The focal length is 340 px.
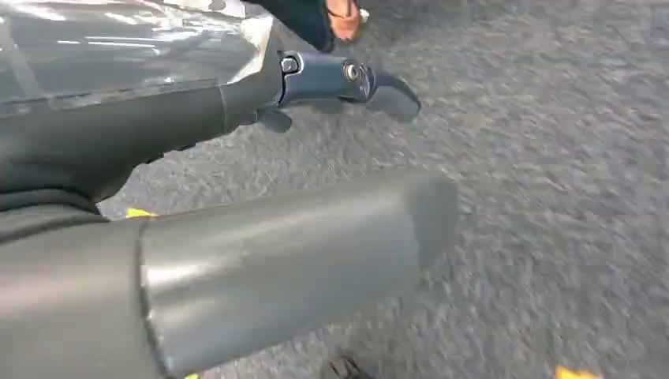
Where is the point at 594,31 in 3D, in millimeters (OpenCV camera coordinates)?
(410, -258, 539)

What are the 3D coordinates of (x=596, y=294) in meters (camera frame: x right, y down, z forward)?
(0.355, 0.142, 0.462)

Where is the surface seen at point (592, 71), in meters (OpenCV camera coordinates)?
(0.398, -0.190, 0.528)

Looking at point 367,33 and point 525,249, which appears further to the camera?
point 367,33

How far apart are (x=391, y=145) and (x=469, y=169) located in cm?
16.0

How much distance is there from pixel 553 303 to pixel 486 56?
1.419 ft

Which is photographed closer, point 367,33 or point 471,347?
point 471,347

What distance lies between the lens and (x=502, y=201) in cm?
54.5

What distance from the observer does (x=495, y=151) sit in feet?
1.868

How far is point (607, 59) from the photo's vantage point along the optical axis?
0.521 meters

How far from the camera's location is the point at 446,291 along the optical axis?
1.813 feet

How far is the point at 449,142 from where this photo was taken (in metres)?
0.612

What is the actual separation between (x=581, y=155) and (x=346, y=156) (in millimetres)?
410

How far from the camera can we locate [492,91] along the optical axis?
596 millimetres

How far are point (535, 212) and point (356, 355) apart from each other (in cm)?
38.3

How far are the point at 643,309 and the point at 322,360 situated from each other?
495 mm

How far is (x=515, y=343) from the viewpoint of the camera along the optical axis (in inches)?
19.35

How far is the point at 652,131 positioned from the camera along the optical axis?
0.476 m

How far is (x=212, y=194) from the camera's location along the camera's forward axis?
2.865ft

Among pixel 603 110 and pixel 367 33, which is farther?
pixel 367 33

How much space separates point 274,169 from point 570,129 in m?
0.587
